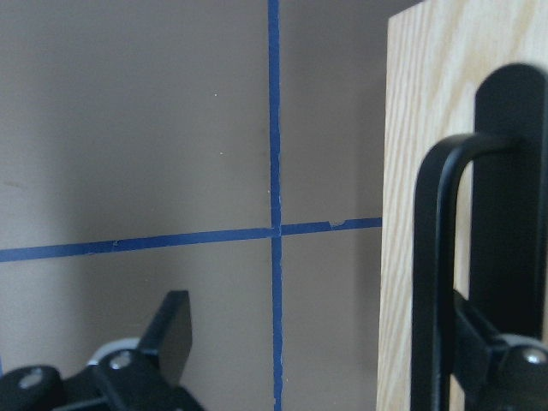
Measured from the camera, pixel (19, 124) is 30 centimetres away.
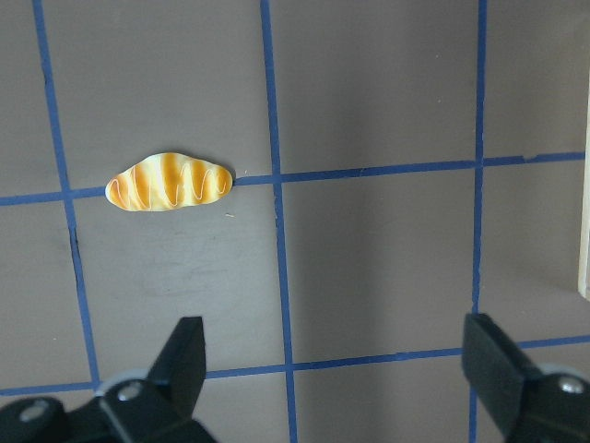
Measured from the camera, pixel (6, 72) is 46 centimetres away.
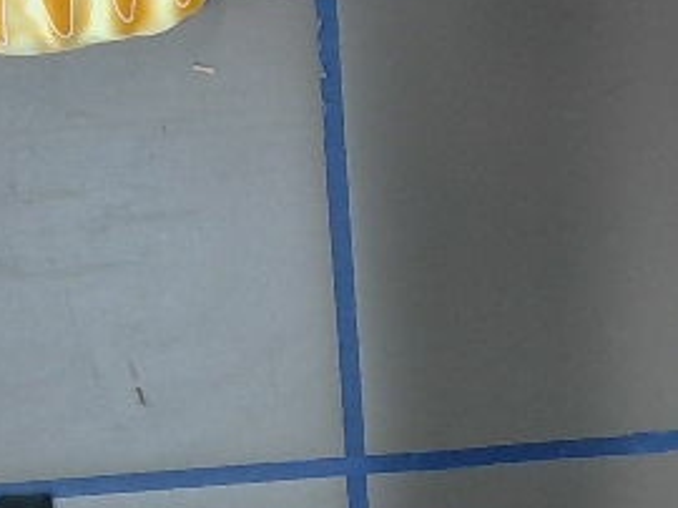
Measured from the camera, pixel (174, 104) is 53 centimetres away.
